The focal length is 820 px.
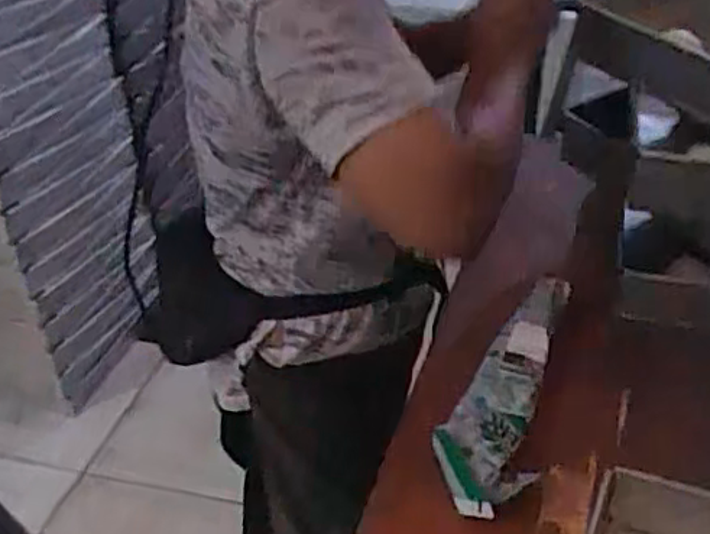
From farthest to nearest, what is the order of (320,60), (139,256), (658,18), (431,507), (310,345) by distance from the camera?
(139,256) > (658,18) > (310,345) > (431,507) > (320,60)

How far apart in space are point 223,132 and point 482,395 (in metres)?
0.329

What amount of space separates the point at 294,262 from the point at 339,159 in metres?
0.182

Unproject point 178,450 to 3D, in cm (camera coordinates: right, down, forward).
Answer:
(-37.5, 39.5, 181.2)

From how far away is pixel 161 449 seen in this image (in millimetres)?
1822

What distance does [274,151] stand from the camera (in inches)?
27.85

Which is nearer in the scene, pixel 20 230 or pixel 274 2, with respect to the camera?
pixel 274 2

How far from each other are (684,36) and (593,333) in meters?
0.322

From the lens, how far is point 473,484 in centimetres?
65.6

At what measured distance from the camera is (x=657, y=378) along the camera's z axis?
0.859 metres

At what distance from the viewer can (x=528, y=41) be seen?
846 mm

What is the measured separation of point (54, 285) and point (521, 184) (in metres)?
1.064

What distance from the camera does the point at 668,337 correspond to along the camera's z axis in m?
0.828

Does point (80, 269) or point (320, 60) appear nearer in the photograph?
point (320, 60)

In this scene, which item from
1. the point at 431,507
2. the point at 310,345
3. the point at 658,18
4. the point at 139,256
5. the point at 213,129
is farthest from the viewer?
the point at 139,256

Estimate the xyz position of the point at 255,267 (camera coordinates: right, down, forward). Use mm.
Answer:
(-95, 0, 808)

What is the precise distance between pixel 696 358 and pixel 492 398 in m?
0.255

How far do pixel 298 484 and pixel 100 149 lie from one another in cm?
103.3

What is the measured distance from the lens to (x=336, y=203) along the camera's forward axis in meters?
0.739

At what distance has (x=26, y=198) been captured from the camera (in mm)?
1643

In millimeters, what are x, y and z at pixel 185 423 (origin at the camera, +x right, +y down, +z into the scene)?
(-357, 333, 1797)

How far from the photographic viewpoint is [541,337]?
78.2cm

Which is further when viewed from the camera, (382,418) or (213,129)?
(382,418)
